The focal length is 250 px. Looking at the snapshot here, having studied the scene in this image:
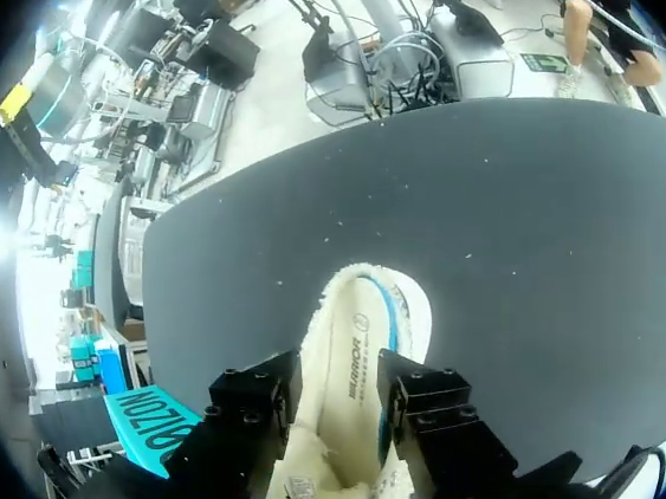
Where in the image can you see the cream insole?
(360, 326)

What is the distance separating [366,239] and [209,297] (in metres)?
0.26

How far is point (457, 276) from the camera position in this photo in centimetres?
18.2

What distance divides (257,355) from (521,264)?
11.51 inches

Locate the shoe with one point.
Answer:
[355, 467]

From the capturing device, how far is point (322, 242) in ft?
0.83

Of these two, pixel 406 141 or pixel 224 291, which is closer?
pixel 406 141

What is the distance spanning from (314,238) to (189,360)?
0.33 metres

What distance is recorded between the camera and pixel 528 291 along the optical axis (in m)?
0.15

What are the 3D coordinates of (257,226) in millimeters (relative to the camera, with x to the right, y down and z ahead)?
(-98, -30, 313)

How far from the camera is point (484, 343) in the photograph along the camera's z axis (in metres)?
0.16

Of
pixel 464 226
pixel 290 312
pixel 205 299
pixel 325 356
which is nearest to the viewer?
pixel 325 356

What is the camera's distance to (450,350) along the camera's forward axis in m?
0.17

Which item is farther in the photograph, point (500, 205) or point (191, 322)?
point (191, 322)

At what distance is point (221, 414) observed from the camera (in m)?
0.07

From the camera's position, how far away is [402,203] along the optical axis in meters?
0.22

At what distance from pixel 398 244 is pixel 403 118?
13.4cm

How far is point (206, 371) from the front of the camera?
1.080ft

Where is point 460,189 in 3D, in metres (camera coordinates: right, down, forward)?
(0.109, -0.051, 0.190)
